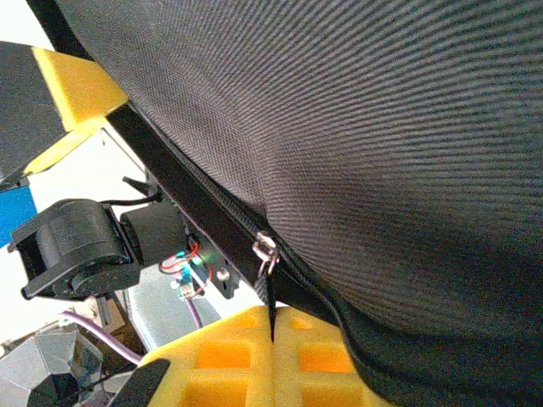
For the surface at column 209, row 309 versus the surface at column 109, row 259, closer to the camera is the surface at column 109, row 259.
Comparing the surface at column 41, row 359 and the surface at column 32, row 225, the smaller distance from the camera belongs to the surface at column 32, row 225.
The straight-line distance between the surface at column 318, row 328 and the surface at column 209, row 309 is 14 inches.
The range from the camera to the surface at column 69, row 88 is 6 inches.
